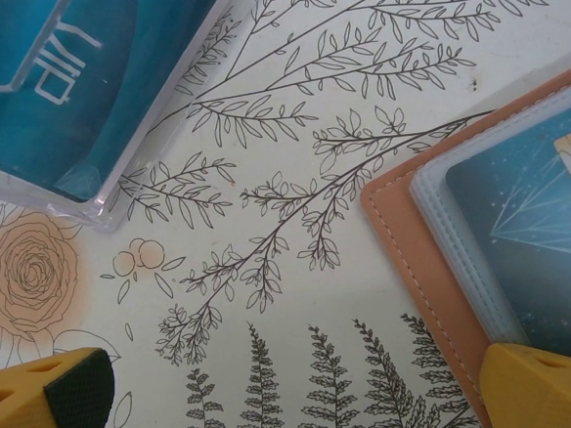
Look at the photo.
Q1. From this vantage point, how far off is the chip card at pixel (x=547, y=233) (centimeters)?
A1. 8.6 centimeters

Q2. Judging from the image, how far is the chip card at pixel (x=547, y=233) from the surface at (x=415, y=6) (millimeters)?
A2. 71 millimeters

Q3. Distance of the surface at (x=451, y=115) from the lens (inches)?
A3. 4.1 inches

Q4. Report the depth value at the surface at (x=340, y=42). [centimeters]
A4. 11.4 centimeters

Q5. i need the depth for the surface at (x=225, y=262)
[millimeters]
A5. 116 millimeters

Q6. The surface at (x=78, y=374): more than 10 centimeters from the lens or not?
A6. no

